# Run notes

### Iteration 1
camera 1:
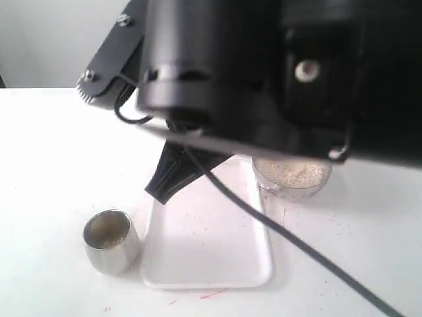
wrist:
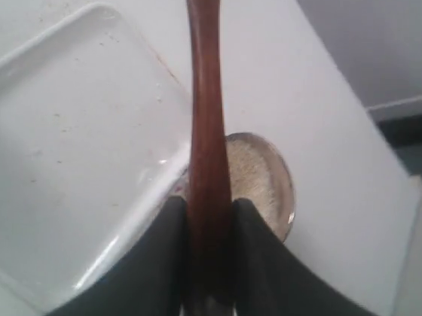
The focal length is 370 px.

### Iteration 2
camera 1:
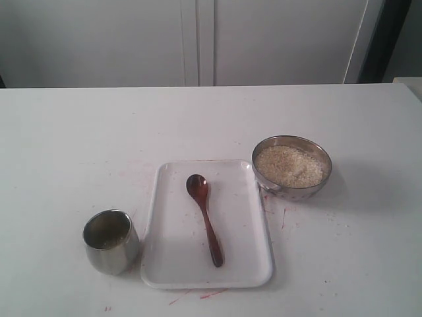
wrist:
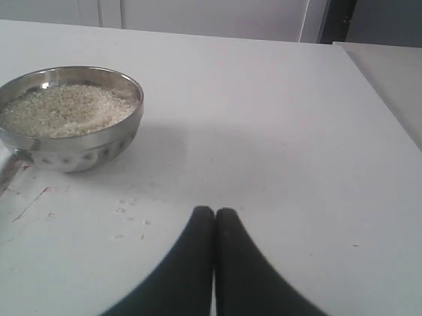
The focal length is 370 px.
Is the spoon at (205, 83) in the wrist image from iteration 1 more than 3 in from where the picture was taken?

yes

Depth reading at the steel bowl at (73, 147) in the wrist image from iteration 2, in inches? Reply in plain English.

Seen from the camera, the steel bowl at (73, 147) in the wrist image from iteration 2 lies at a depth of 13.2 in.

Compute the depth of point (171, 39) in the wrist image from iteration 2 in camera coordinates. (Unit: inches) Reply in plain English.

Point (171, 39) in the wrist image from iteration 2 lies at roughly 28.8 in from the camera.

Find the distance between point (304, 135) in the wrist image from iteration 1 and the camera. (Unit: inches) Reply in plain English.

From where the picture was taken, point (304, 135) in the wrist image from iteration 1 is about 22.5 in away.

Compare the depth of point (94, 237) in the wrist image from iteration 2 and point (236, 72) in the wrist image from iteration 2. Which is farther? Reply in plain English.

Depth comparison of point (94, 237) in the wrist image from iteration 2 and point (236, 72) in the wrist image from iteration 2: the farther is point (236, 72) in the wrist image from iteration 2.

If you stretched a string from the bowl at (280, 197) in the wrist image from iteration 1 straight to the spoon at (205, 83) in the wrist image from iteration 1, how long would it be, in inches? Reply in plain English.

The bowl at (280, 197) in the wrist image from iteration 1 and the spoon at (205, 83) in the wrist image from iteration 1 are 13.9 in apart.

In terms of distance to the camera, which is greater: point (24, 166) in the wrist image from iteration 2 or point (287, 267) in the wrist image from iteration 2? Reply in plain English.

Measured from the camera, the farther of point (24, 166) in the wrist image from iteration 2 and point (287, 267) in the wrist image from iteration 2 is point (24, 166) in the wrist image from iteration 2.

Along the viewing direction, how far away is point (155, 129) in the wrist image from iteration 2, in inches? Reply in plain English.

Relative to the camera, point (155, 129) in the wrist image from iteration 2 sits at a depth of 18.6 in.

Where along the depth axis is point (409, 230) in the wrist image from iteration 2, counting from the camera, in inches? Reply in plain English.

From where the picture was taken, point (409, 230) in the wrist image from iteration 2 is about 14.1 in away.

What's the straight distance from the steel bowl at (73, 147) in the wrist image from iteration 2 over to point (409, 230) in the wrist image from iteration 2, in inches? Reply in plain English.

distance from the steel bowl at (73, 147) in the wrist image from iteration 2 to point (409, 230) in the wrist image from iteration 2 is roughly 12.6 in

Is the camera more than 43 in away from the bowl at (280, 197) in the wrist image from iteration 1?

no

